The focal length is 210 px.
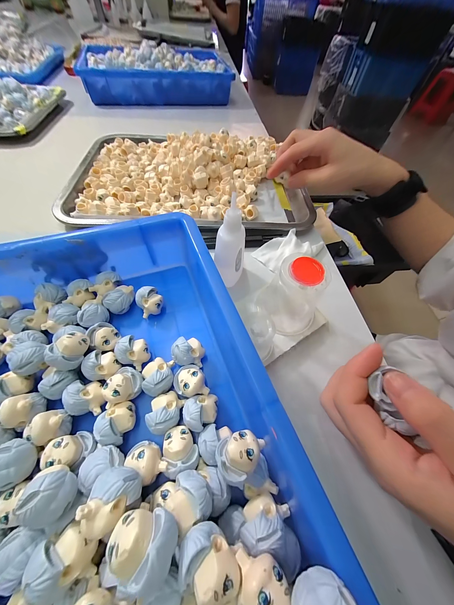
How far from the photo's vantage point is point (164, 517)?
0.093m

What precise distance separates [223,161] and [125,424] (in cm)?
37.8

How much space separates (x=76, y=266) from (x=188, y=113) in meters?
0.553

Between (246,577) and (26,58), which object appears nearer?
(246,577)

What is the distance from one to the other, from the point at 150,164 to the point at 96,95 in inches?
14.07

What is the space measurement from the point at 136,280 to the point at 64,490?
174mm

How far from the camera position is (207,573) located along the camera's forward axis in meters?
0.086

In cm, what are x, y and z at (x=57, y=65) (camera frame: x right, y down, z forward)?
(-49.5, -69.4, 60.2)

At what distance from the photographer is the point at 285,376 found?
18.5 cm

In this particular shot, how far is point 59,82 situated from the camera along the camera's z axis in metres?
0.567

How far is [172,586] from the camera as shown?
93 mm

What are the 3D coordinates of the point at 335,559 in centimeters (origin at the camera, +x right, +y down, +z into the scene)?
(4.6, 10.9, 8.7)

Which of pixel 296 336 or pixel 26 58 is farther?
pixel 26 58

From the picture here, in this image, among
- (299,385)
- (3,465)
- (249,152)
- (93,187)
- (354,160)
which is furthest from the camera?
(249,152)

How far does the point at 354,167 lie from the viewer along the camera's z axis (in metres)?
0.237

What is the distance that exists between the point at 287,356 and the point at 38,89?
2.511 ft

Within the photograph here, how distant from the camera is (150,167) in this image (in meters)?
0.328

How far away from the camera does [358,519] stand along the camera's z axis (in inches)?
5.34

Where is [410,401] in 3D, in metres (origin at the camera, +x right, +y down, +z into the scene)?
(0.097, 0.052, 0.109)

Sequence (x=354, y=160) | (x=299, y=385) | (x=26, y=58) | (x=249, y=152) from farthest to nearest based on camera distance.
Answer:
1. (x=26, y=58)
2. (x=249, y=152)
3. (x=354, y=160)
4. (x=299, y=385)

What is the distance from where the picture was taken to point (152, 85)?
1.589 feet

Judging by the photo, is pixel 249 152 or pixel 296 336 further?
pixel 249 152

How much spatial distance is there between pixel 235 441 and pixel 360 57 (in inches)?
106.08
